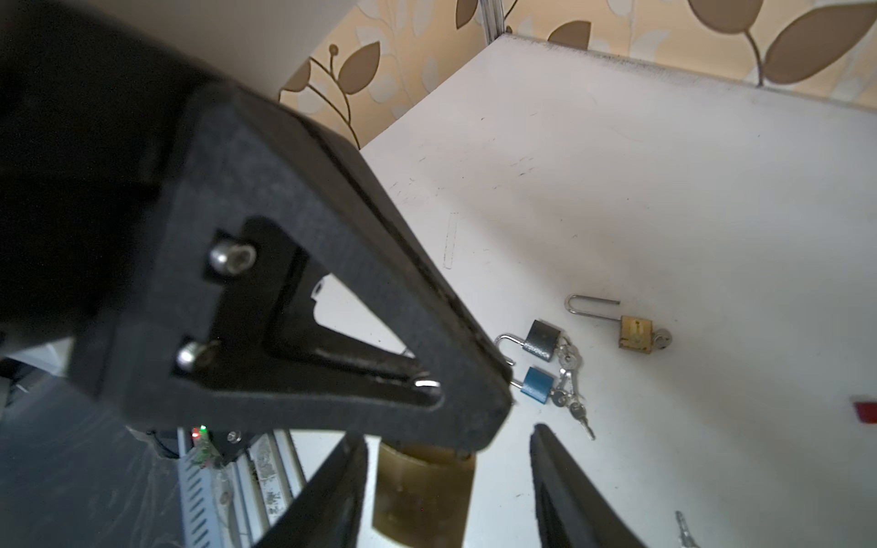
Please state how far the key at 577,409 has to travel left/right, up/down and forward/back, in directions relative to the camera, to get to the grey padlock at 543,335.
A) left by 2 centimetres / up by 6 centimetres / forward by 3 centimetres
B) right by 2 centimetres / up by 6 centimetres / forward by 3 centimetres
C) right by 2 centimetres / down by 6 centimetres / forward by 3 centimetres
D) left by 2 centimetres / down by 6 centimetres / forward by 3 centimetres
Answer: A
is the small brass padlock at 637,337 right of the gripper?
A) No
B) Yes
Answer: B
